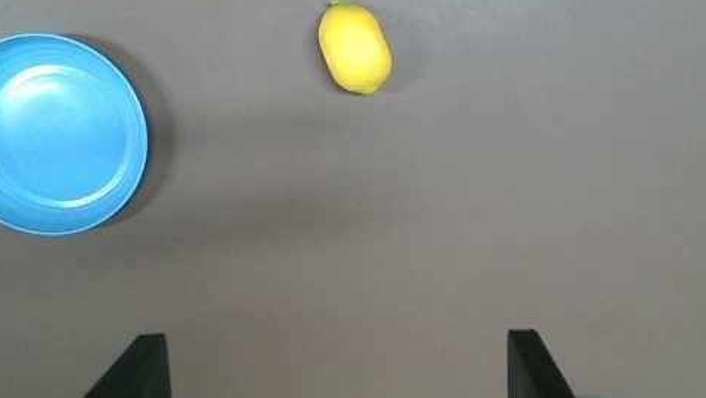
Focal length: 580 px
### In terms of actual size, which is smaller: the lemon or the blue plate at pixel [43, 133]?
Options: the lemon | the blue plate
the lemon

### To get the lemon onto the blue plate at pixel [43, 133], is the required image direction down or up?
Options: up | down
down

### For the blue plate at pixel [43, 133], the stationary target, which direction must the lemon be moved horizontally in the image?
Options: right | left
left

